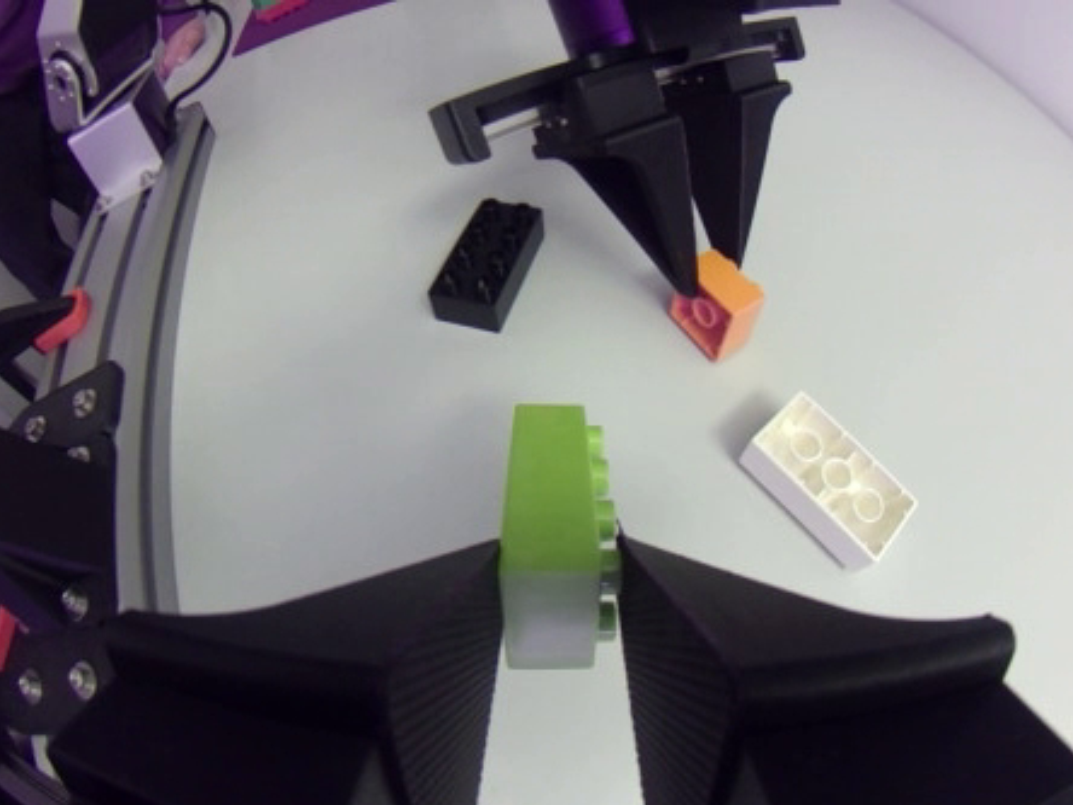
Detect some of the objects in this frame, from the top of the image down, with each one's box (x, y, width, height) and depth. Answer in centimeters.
- black toy brick: [428, 198, 116, 133], 23.1 cm
- orange toy brick: [669, 251, 95, 109], 19.9 cm
- white toy brick: [740, 392, 176, 179], 18.4 cm

